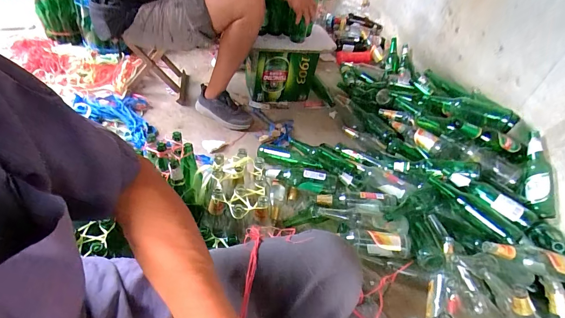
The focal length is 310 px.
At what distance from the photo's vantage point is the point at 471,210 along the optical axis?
2.989 feet

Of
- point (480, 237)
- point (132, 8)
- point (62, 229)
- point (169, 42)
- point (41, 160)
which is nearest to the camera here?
point (62, 229)

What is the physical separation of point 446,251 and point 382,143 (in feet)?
1.67

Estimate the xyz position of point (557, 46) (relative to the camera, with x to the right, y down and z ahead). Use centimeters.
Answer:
(78.8, -32.0, 99.9)

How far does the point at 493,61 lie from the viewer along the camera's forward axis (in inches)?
47.42

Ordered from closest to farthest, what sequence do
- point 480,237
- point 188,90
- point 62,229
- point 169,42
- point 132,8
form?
1. point 62,229
2. point 480,237
3. point 132,8
4. point 169,42
5. point 188,90

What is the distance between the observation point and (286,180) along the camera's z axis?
1.04 m

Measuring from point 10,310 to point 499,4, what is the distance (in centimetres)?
145.8

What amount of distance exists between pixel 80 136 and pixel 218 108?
106.7 centimetres

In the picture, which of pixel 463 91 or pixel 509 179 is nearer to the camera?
pixel 509 179

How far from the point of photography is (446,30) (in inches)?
58.77

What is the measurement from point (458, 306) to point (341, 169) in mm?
507

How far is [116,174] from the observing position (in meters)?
0.29

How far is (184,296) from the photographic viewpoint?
29.1 cm

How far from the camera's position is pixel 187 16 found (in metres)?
1.04

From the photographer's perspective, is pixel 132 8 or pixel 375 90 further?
pixel 375 90

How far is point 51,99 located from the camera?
245 mm

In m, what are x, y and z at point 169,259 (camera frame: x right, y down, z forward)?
(-0.115, 0.102, 0.302)

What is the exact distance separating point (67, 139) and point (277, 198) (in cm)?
82.1

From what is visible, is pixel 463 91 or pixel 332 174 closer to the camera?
pixel 332 174

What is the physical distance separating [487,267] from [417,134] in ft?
1.68

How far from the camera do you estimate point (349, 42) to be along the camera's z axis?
1911mm

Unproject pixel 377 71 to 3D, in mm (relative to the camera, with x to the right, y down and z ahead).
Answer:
(506, -470, 1786)
